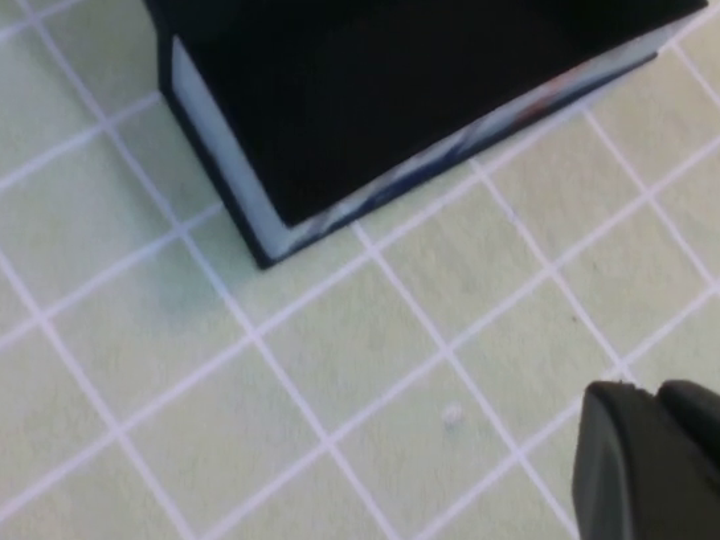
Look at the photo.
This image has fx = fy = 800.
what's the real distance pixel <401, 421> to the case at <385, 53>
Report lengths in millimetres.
Looks like 112 millimetres.
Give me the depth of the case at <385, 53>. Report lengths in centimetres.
Maybe 23.7 centimetres.
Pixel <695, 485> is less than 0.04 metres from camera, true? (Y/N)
N
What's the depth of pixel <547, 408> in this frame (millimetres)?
Maybe 262 millimetres.
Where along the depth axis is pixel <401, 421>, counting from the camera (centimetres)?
It's roughly 25.0 centimetres from the lens.
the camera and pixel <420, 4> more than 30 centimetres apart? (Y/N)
N
